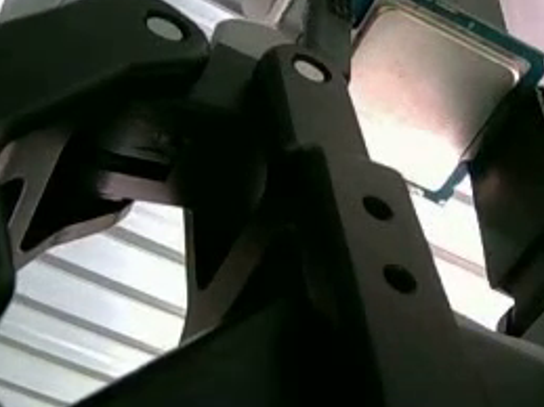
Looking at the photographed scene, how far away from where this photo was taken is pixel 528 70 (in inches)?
5.49

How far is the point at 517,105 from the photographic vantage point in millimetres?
144

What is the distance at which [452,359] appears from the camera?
75mm

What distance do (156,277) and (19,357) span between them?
0.387 feet

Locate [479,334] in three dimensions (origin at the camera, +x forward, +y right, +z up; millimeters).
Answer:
(87, 22, -14)

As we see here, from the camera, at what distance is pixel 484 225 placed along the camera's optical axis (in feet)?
0.47

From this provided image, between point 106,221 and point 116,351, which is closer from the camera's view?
point 106,221

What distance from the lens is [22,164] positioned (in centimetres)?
9.2

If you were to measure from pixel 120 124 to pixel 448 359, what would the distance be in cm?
5.2

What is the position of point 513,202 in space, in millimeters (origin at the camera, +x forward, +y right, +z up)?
(137, 41, 0)

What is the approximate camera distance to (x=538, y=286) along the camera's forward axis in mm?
124

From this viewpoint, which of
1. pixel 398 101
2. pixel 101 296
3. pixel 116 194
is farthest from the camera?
pixel 101 296

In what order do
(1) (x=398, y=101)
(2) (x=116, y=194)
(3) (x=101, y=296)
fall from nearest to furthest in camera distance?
(2) (x=116, y=194) < (1) (x=398, y=101) < (3) (x=101, y=296)

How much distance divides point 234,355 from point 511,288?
69 millimetres

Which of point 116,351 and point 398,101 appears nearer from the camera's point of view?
point 398,101

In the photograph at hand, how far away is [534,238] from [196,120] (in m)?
0.06

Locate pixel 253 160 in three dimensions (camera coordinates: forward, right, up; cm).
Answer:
(10.6, -0.2, 0.6)

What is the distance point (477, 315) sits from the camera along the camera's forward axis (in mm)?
497

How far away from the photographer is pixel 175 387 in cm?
7.1

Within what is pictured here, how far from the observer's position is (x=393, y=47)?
0.454ft

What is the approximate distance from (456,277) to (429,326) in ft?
1.36

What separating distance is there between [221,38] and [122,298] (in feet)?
1.35
